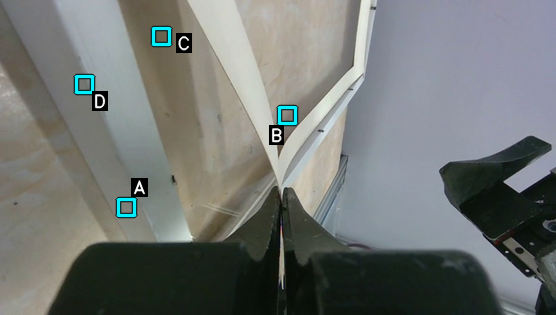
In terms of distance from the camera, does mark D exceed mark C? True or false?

false

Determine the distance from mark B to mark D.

~21.4 cm

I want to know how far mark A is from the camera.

~11.6 cm

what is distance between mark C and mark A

~7.7 cm

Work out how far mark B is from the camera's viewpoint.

~28.5 cm

